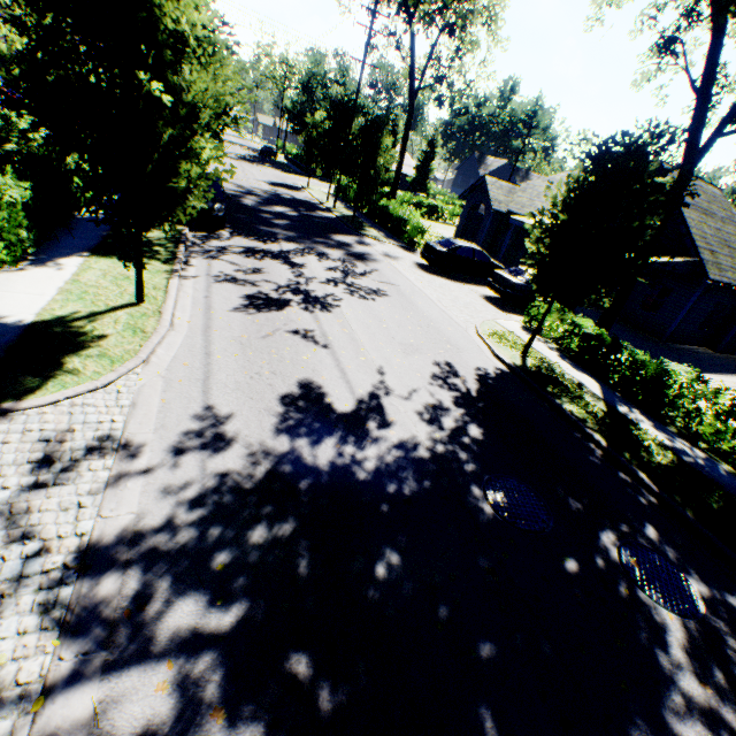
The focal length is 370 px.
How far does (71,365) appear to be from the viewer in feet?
19.0

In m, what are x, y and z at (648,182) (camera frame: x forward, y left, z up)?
(9.48, -7.21, 4.78)

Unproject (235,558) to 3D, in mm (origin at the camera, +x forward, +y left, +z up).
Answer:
(4000, 1444, -2069)

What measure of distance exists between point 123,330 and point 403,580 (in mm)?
6542

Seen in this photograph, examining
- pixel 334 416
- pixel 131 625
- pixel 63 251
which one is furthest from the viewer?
pixel 63 251

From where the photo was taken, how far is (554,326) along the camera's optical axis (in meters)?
13.6

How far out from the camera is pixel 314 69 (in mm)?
46969

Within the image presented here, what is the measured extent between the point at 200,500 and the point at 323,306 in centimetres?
735

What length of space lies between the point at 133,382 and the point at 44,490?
2.21m

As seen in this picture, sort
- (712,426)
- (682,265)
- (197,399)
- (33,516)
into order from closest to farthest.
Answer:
(33,516)
(197,399)
(712,426)
(682,265)

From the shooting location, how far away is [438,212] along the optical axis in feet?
137

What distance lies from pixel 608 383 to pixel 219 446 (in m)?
11.4

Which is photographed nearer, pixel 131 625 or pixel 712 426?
pixel 131 625

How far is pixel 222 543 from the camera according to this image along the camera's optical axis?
410cm

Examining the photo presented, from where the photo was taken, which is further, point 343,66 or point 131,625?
point 343,66

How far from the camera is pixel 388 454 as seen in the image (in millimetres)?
6102

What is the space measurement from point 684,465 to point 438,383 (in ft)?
19.0

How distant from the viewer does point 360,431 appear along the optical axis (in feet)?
21.1

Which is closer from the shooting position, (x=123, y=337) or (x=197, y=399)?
(x=197, y=399)

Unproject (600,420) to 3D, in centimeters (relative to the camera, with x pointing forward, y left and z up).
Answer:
(909, -575, -129)

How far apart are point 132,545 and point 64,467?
4.68ft

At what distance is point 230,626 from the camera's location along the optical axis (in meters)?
3.46

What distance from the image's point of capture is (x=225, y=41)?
6281 millimetres
